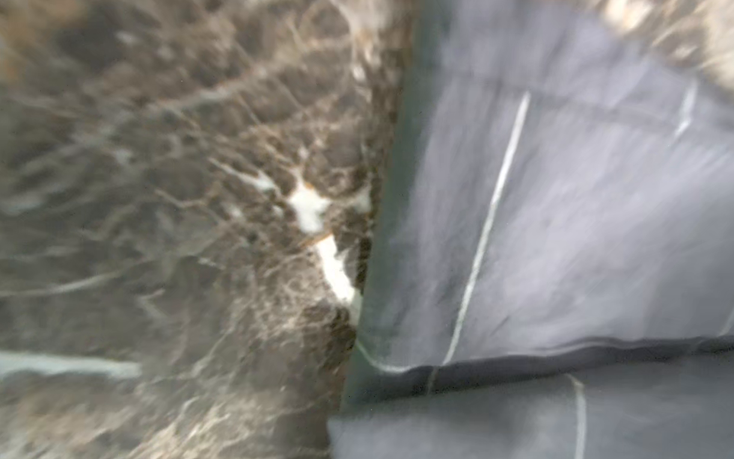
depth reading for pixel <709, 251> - 9.9 cm
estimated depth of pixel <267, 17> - 8.3 cm
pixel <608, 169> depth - 9.0 cm
